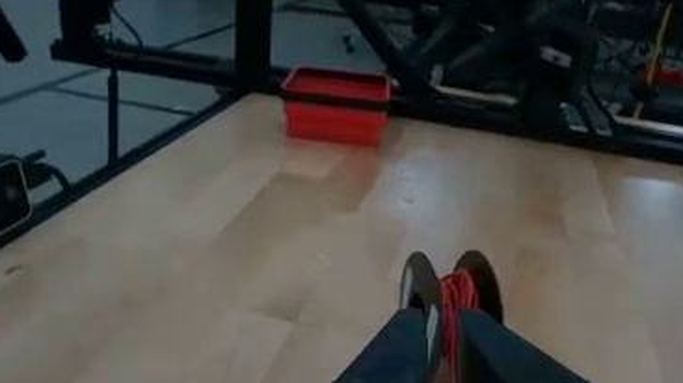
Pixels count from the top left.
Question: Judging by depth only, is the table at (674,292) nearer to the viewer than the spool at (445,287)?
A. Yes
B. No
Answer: B

